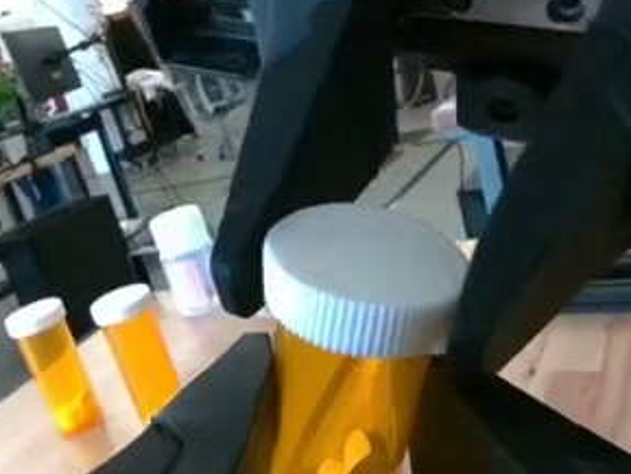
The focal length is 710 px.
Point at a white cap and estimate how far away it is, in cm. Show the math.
Position in the image: (361, 265)
Edge pixels: (263, 265), (456, 297)
Apparent size = sqrt((456 - 263)^2 + (297 - 265)^2) = 196 px
Physical size: about 2.4 cm
Depth = focal length * physical size / apparent size = 710 * 2.4 / 196 = 8.7 cm
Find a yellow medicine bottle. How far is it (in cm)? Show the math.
Position in the image: (36, 326)
Edge pixels: (29, 304), (75, 433)
Apparent size = sqrt((75 - 29)^2 + (433 - 304)^2) = 137 px
Physical size: about 6.5 cm
Depth = focal length * physical size / apparent size = 710 * 6.5 / 137 = 33.7 cm
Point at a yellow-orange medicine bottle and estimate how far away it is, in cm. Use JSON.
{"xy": [123, 309], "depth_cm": 30.1}
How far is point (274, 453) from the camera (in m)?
0.096
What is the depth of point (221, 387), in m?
0.084
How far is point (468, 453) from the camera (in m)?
0.079
